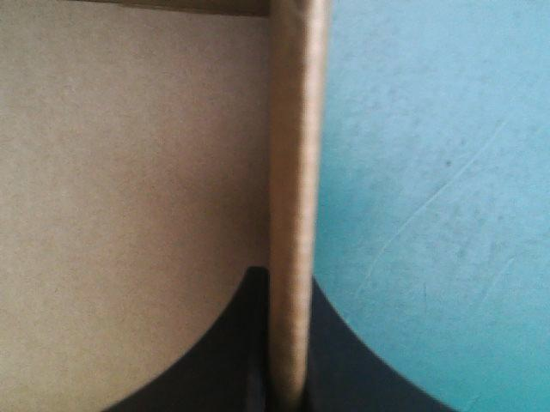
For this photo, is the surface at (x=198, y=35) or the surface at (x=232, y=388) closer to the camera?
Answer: The surface at (x=232, y=388)
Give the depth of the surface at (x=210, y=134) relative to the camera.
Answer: Roughly 6.1 inches
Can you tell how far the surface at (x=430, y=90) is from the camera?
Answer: Roughly 6.3 inches
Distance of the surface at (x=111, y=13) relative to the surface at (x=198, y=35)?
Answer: Roughly 1.2 inches
